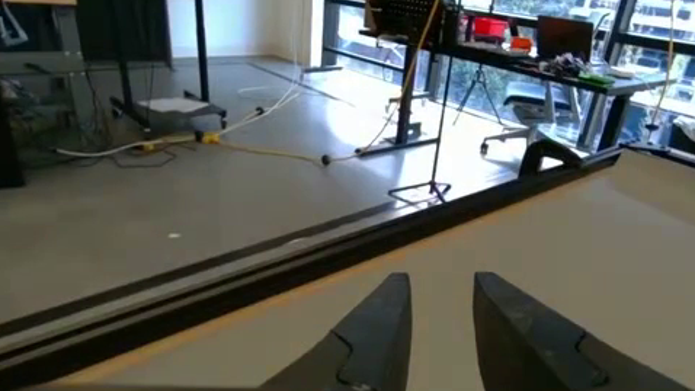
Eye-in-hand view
(1) Which of pixel x=586, y=69 and pixel x=548, y=185 is at the greater distance from the camera?
Solution: pixel x=586, y=69
(2) Which of pixel x=691, y=79 and pixel x=294, y=9 is at the greater distance from the camera?
Solution: pixel x=294, y=9
(3) Which of pixel x=143, y=170 and pixel x=202, y=28 is at the greater distance from the camera?
Solution: pixel x=202, y=28
(4) Find the depth of pixel x=349, y=218.
Solution: 7.6 feet
(5) How far do you reckon pixel x=143, y=170 is from pixel x=202, y=28?
Solution: 3.7 feet
(6) How far off is pixel x=294, y=9 from pixel x=548, y=185?
Solution: 16.4 feet
